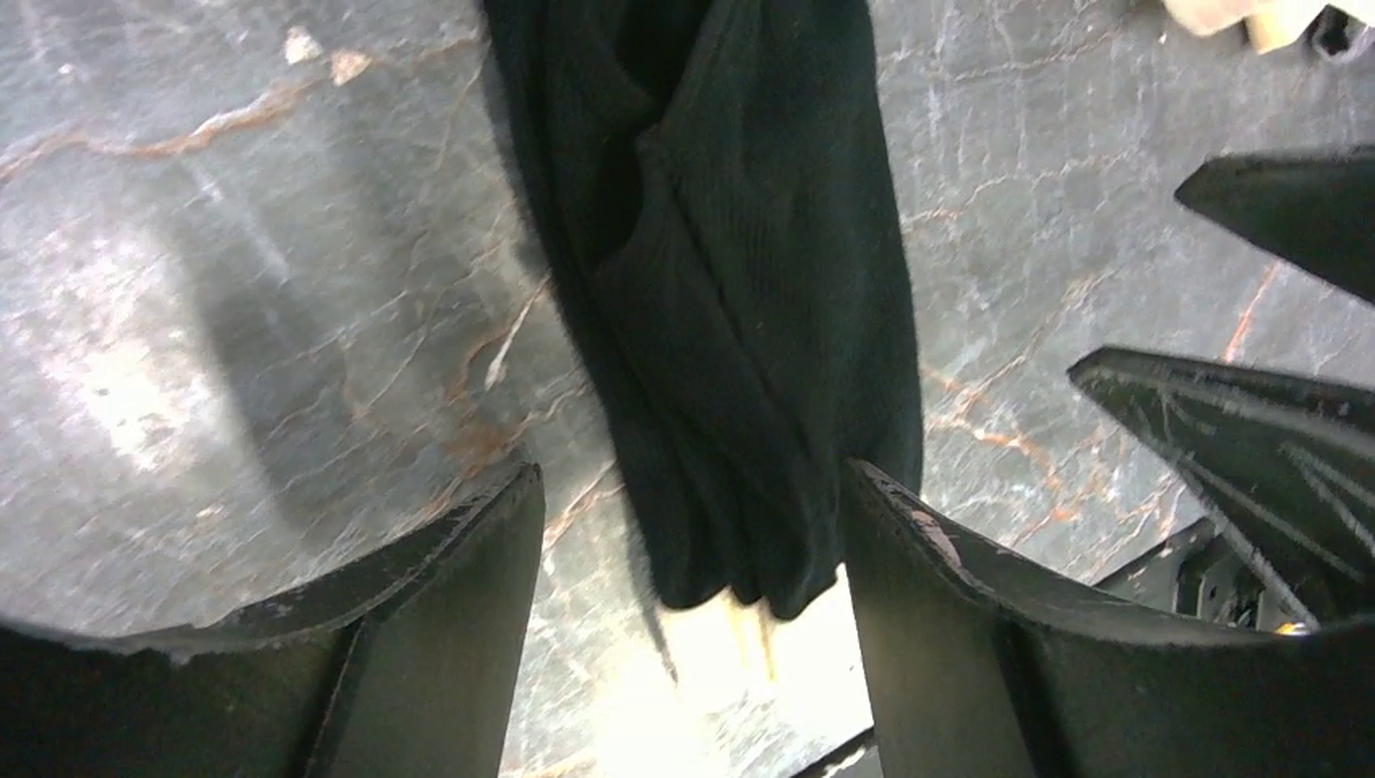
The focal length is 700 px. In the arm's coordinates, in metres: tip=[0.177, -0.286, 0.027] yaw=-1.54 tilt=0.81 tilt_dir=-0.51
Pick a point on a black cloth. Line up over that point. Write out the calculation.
Black cloth: at (694, 104)
Spot straight below the gripper: (667, 464)
Gap right in the image ≈ -0.004 m
Gap up in the image ≈ 0.073 m
Image right, in the arm's axes = (cos(yaw), sin(yaw)) = (cos(-1.54), sin(-1.54)) = (0.031, -1.000)
Image up, in the arm's axes = (-sin(yaw), cos(yaw)) = (1.000, 0.031)
Move = gap right · image right + gap up · image up = -0.004 · (0.031, -1.000) + 0.073 · (1.000, 0.031) = (0.073, 0.006) m
New position = tip + move = (0.177, -0.286) + (0.073, 0.006) = (0.250, -0.280) m
Distance to move = √(0.073² + 0.006²) = 0.073 m
Lined up before moving (within 0.02 m)? 0.073 ≥ 0.02, so no
